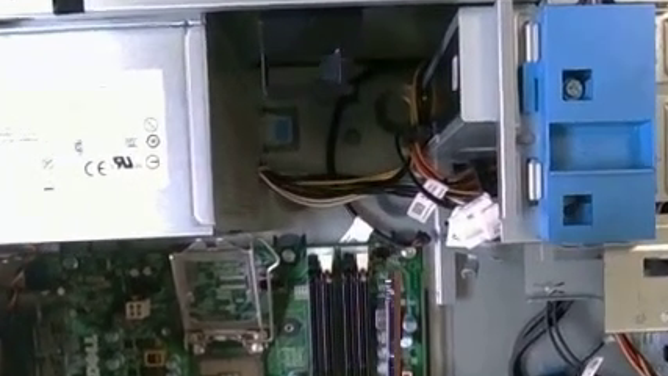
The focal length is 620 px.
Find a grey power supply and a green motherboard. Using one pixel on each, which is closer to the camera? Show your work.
Grey power supply: at (33, 126), depth ≈ 22.6 cm
Green motherboard: at (143, 345), depth ≈ 37.7 cm
Depths: 22.6 < 37.7
Answer: grey power supply
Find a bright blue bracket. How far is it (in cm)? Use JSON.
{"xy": [595, 126], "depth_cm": 21.9}
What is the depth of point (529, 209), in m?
0.226
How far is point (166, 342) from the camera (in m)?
0.377
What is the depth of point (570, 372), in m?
0.384
